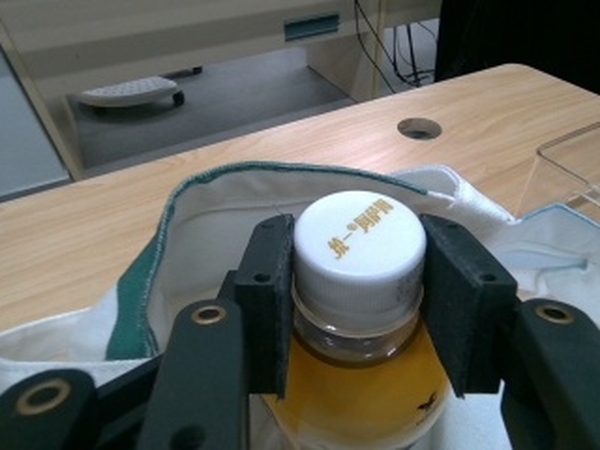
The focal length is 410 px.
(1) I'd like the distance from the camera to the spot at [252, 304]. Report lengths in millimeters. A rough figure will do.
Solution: 72 millimeters
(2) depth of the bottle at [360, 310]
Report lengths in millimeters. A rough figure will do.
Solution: 82 millimeters
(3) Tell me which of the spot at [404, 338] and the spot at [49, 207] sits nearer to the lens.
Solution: The spot at [404, 338]
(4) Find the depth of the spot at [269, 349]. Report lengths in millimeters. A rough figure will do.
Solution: 75 millimeters
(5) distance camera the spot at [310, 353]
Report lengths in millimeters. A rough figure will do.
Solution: 90 millimeters
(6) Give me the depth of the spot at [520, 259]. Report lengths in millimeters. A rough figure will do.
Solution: 206 millimeters
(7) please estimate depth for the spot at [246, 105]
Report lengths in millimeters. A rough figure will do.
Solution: 1820 millimeters
